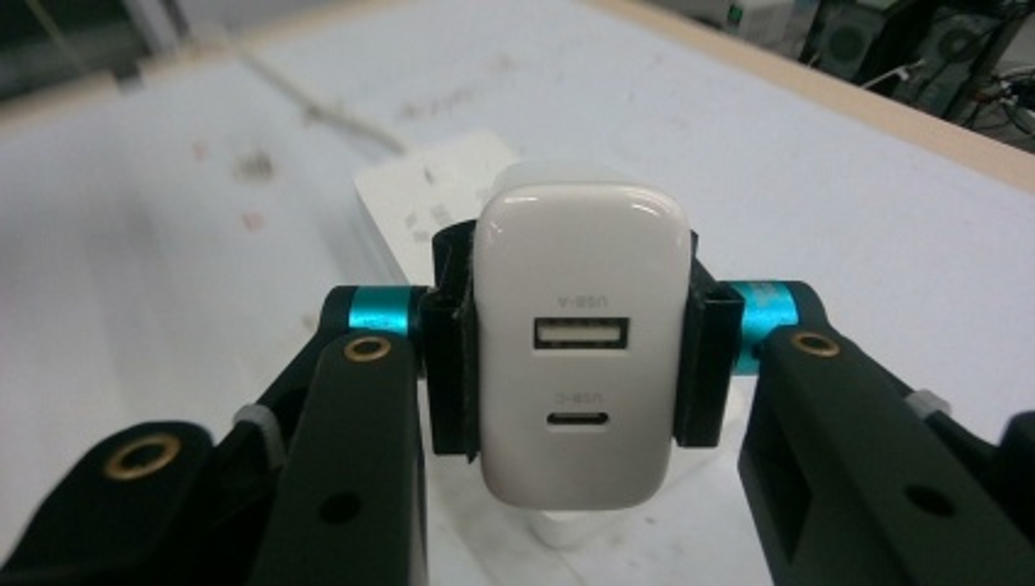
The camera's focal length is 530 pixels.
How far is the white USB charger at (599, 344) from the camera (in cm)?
8.5
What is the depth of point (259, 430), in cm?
6.9
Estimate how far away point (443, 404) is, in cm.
8.5
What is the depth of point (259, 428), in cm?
6.9
